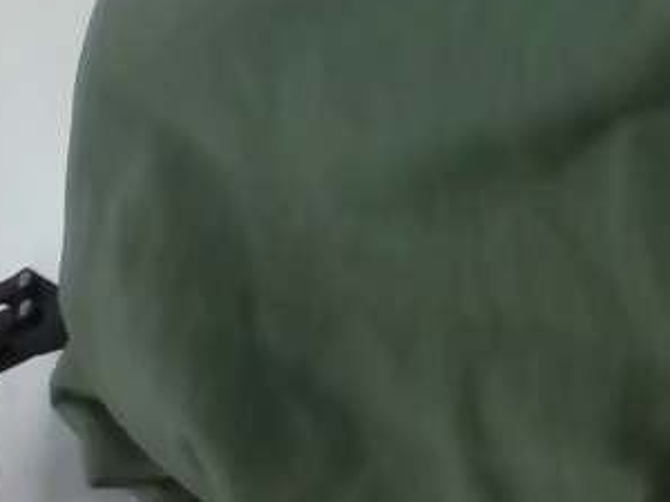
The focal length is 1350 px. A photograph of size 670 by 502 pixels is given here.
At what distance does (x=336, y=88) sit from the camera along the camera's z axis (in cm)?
31.3

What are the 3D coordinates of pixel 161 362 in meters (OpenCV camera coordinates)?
(-0.040, 0.026, 0.321)

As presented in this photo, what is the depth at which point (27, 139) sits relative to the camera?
50.9 cm

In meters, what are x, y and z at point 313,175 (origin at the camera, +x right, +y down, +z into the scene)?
(-0.005, -0.018, 0.314)

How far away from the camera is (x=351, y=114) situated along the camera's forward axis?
309mm

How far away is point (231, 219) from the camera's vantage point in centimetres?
32.7

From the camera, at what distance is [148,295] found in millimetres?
326

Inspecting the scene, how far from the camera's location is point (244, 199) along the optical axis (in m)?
0.33

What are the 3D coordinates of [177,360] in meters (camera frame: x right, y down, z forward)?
(-0.037, 0.025, 0.321)

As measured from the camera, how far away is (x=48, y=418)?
46.9cm

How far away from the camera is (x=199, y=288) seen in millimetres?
325

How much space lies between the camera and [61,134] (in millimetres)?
487
